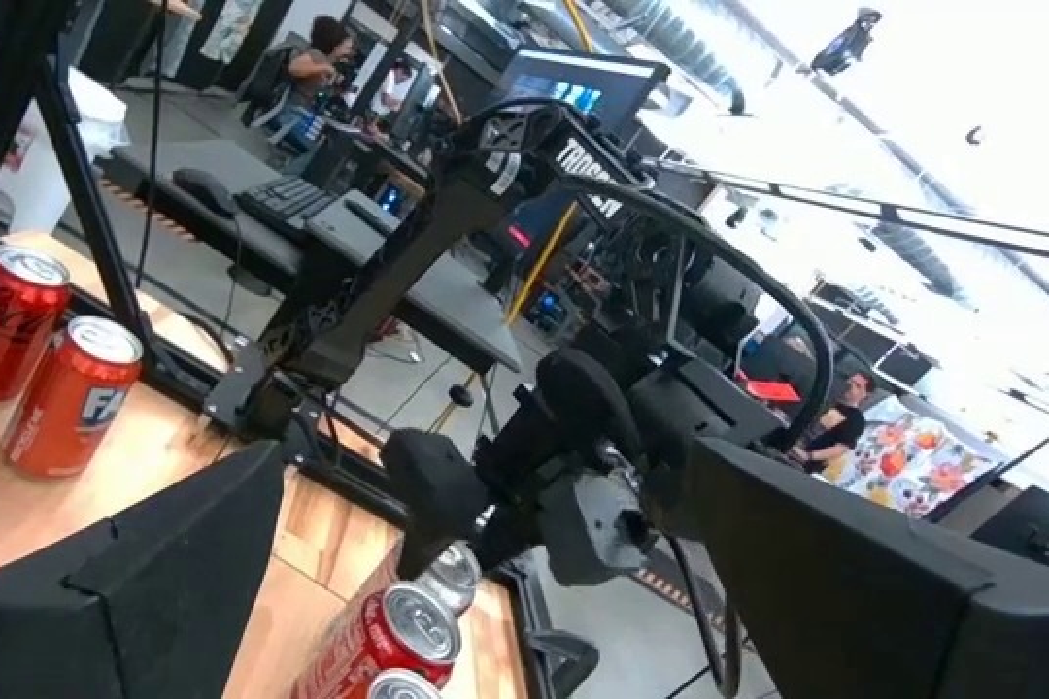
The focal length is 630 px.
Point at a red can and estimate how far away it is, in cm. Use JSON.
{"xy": [72, 400], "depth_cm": 45.5}
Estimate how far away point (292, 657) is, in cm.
43.4
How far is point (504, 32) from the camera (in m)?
4.714
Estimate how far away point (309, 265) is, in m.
1.079
